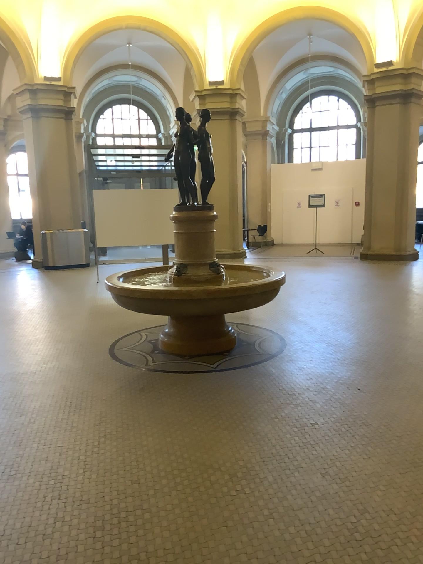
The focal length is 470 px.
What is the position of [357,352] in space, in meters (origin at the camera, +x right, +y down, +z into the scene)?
(1.47, 0.77, 4.70)

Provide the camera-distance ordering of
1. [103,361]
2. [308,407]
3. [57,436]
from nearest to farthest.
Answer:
[57,436] → [308,407] → [103,361]

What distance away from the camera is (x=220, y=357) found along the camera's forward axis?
4.75m

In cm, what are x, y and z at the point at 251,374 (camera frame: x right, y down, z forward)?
(37, 90, 425)

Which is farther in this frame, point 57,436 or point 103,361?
point 103,361

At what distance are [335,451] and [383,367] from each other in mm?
1614

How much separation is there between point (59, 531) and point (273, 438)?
4.65ft

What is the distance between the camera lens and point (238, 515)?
232 cm

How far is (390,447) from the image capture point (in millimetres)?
2926

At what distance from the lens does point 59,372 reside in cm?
436

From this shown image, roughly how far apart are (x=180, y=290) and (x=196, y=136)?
167 centimetres

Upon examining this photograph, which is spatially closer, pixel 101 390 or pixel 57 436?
pixel 57 436

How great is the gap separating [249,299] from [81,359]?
1.80 m

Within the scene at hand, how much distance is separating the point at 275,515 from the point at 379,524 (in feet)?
1.61

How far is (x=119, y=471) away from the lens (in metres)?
2.74

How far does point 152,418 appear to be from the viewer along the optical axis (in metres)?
3.41

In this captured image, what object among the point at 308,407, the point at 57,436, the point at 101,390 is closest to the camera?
the point at 57,436

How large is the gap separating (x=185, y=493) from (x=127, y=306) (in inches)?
91.1

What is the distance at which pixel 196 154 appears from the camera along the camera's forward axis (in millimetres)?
4875

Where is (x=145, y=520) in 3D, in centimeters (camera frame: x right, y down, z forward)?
(-32, 121, 231)

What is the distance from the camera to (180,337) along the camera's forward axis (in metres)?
4.90

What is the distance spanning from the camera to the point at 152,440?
3.09 m
